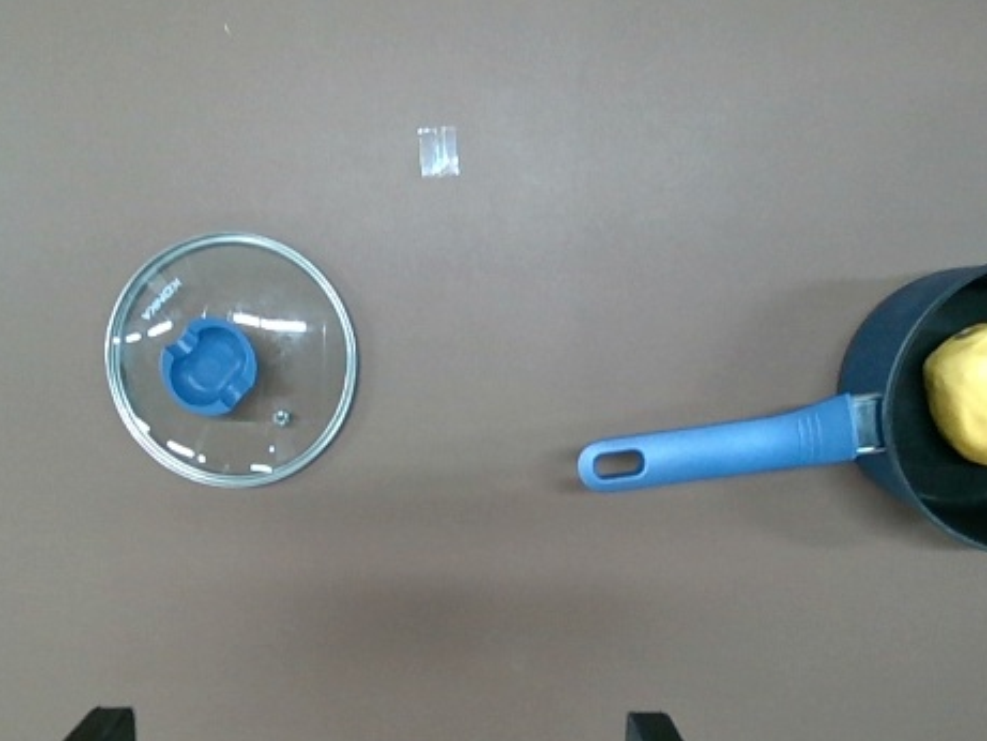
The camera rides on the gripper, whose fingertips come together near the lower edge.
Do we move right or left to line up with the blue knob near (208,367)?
left

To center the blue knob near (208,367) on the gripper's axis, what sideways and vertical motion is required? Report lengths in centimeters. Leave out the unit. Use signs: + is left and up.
13.0, 6.0

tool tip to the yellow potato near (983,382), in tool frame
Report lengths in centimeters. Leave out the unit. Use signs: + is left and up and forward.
-32.0, 5.3, 30.9

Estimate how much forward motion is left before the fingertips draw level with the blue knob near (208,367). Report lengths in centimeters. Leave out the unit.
35.2

